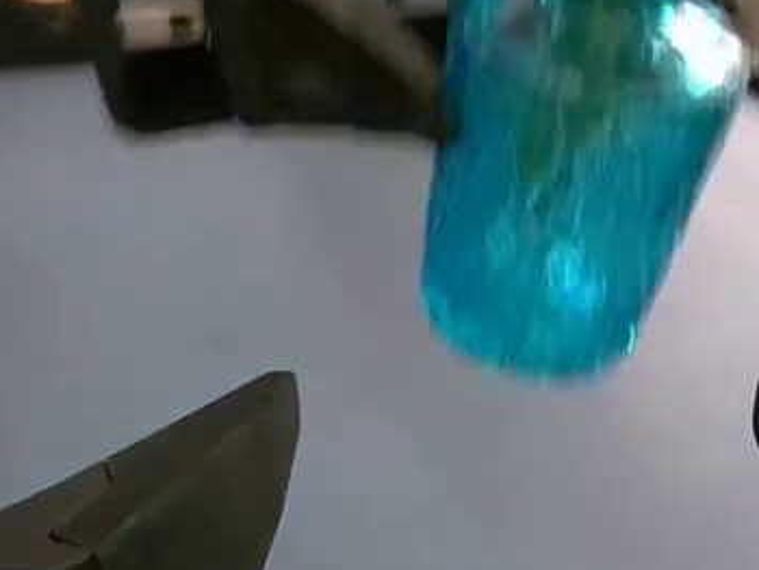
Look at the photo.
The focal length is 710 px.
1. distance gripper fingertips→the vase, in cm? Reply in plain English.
That's about 5.4 centimetres.
